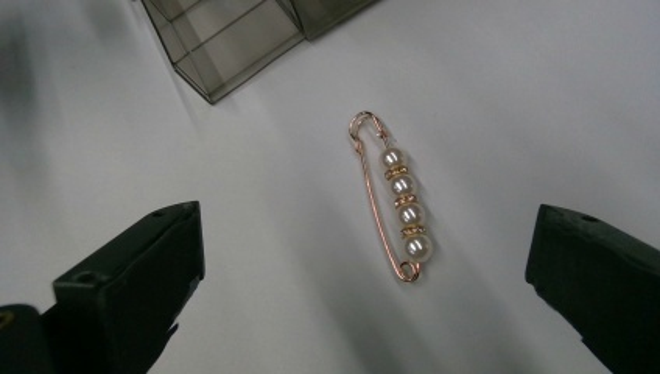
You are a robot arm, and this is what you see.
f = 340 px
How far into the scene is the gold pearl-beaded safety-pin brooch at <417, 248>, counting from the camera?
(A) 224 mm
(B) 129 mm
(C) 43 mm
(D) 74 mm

(B)

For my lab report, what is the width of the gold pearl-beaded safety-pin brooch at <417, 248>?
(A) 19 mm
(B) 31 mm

(A)

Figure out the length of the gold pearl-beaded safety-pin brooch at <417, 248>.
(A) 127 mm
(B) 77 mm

(B)

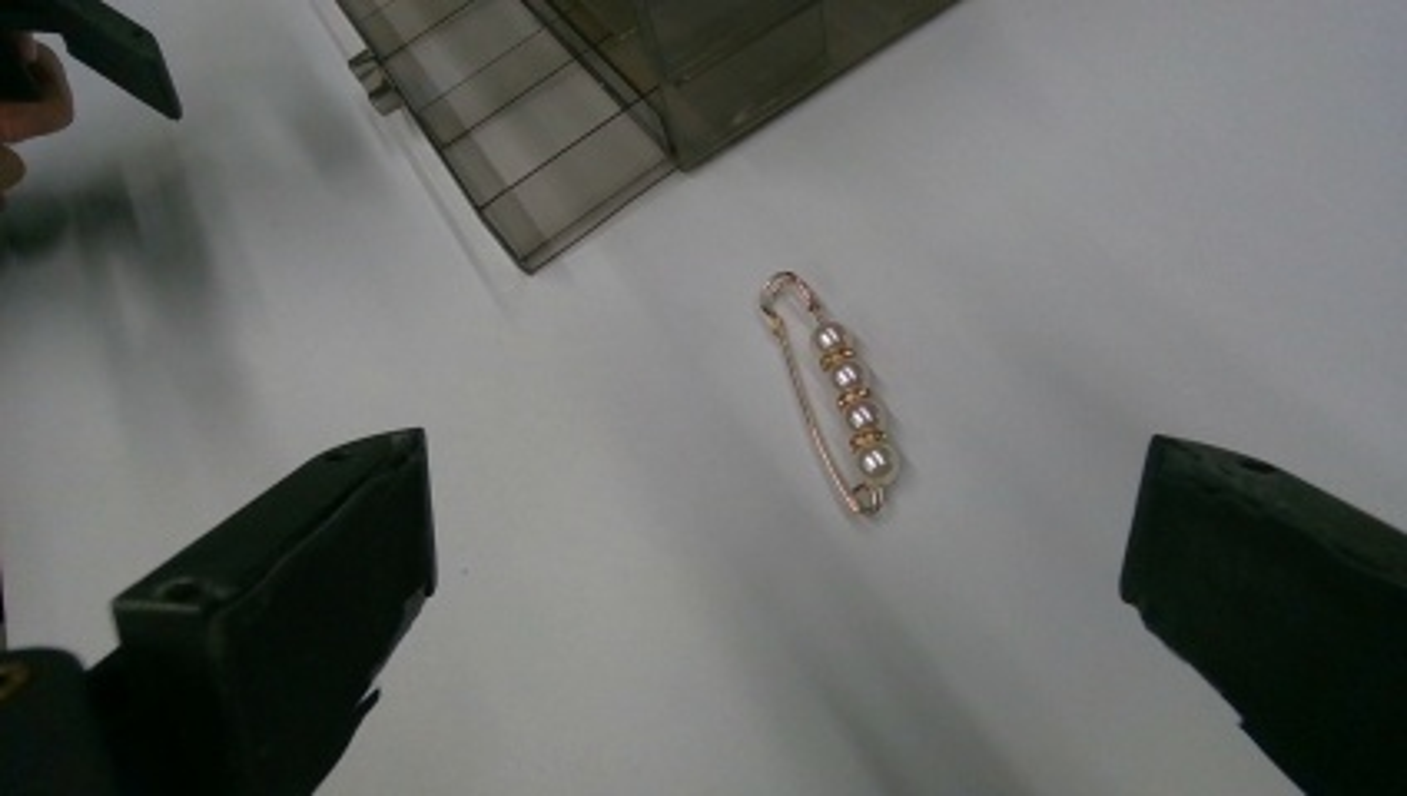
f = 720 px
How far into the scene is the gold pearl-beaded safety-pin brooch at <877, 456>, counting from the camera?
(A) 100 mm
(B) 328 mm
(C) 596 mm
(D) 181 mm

(D)

